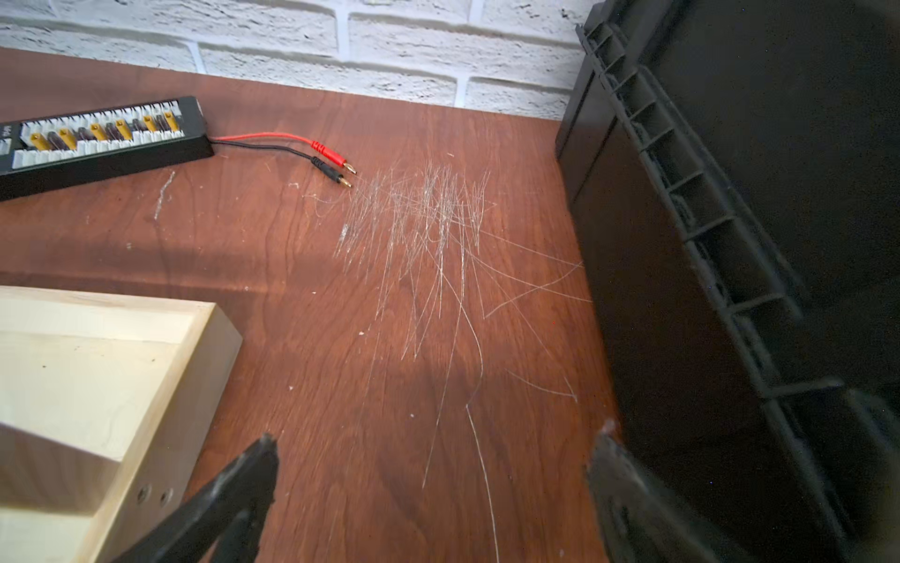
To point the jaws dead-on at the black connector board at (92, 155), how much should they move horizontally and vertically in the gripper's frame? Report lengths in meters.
0.255 m to the left and 0.058 m up.

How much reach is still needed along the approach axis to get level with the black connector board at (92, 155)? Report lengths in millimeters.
~181 mm.

